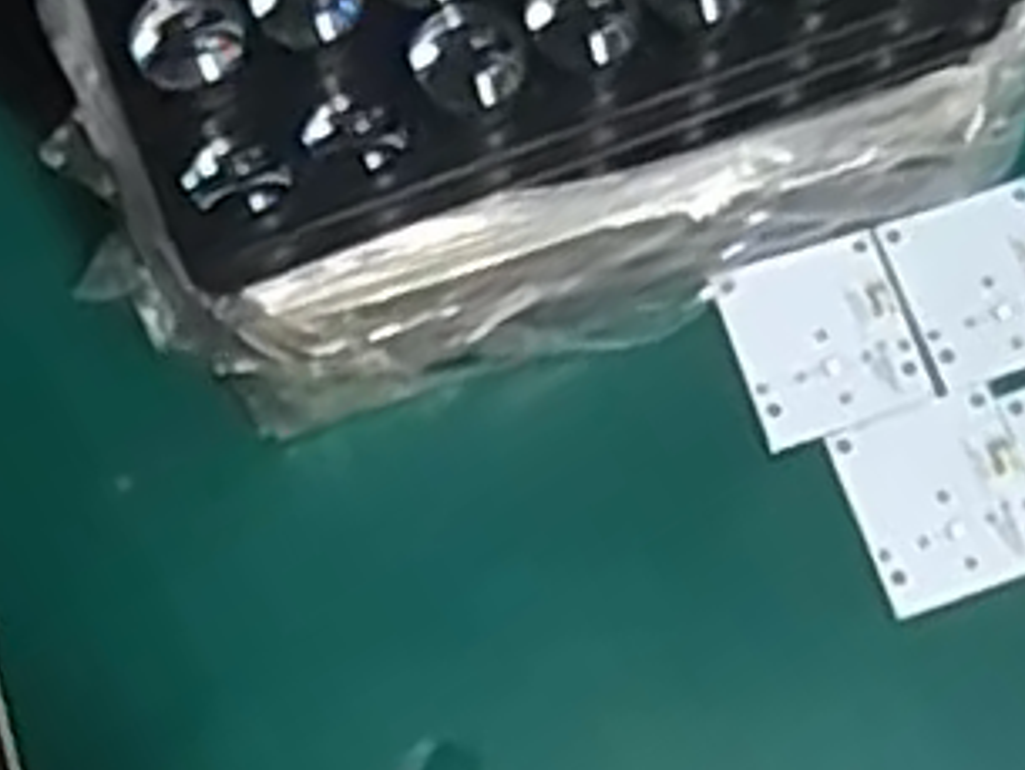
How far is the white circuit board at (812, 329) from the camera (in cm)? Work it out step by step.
Endpoints: (792, 252), (854, 427)
True span ≈ 4.6 cm
Span in the image = √((854 − 792)² + (427 − 252)²) = 186 px
Focal length ≈ 1880 px
Distance = focal length × true span ÷ span in the image = 1880 × 4.6 ÷ 186 = 46.5 cm
